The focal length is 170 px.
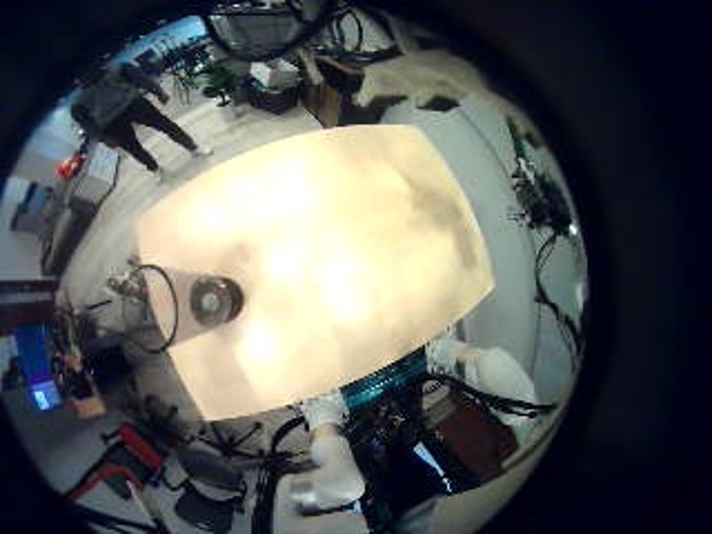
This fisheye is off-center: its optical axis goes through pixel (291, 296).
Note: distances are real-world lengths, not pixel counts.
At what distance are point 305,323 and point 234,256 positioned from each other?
0.840 ft

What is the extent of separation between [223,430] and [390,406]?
1520mm

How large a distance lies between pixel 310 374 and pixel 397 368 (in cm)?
30.3

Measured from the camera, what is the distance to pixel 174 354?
0.439 meters

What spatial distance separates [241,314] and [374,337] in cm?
36.3

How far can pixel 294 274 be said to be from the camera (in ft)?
1.368

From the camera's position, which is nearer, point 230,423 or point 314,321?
point 314,321

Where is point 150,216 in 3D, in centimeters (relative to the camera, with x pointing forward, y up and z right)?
(42.6, 27.2, -48.1)

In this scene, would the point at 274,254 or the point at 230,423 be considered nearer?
the point at 274,254

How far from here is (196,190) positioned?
417mm

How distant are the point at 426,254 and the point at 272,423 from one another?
1.575 metres

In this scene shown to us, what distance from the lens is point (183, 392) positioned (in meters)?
1.220

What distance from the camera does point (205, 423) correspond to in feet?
4.024

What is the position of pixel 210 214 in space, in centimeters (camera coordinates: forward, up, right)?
(41.9, 23.4, -23.0)

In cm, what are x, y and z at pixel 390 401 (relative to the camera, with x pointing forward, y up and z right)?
(47.1, -37.7, 35.6)

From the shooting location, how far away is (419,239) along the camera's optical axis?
0.398m

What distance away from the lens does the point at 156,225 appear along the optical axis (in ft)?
1.398

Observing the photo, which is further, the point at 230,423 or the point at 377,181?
the point at 230,423

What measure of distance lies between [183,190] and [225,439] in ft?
6.386

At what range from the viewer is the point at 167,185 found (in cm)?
114.6

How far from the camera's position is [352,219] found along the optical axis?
1.330ft
